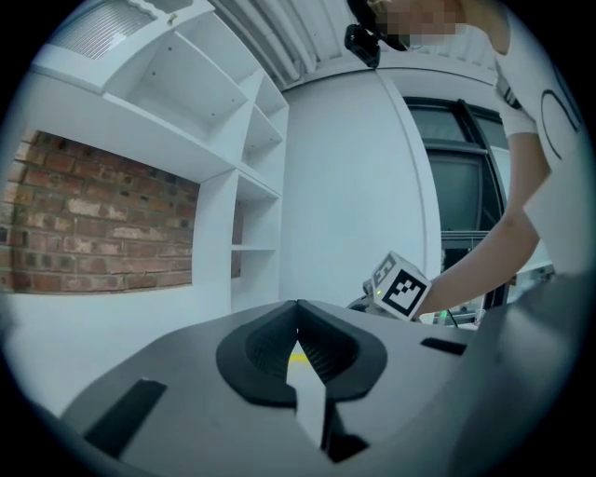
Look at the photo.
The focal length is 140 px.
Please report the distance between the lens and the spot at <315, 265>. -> In this image, the depth of the spot at <315, 265> is roughly 869 mm.
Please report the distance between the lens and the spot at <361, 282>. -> In this image, the depth of the spot at <361, 282> is roughly 755 mm.
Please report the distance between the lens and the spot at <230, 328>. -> In this image, the depth of the spot at <230, 328> is roughly 65 mm.
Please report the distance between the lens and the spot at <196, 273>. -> In this image, the depth of the spot at <196, 273> is roughly 444 mm.
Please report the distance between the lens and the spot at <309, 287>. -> In this image, the depth of the spot at <309, 287> is roughly 870 mm.
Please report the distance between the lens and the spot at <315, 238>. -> In this image, the depth of the spot at <315, 238> is roughly 885 mm.
